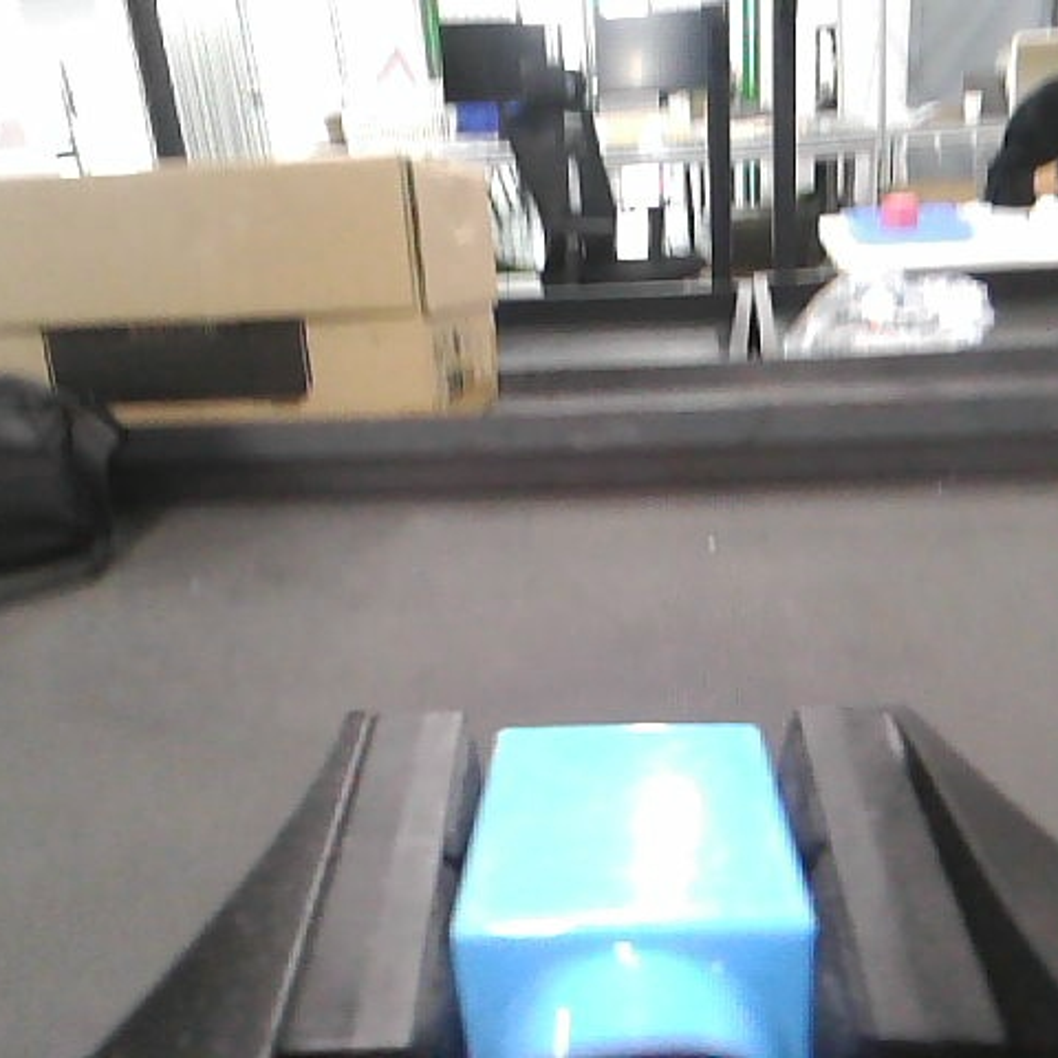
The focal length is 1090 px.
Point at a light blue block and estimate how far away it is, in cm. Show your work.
Pixel: (635, 862)
Endpoints: (457, 890), (810, 890)
Apparent size = 810 - 457 = 353 px
True size ≈ 2.7 cm
Depth = focal length × true size / apparent size = 1090 × 2.7 / 353 = 8.3 cm
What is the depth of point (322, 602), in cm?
78.5
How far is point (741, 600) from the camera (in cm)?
74.0
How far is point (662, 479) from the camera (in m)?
0.928
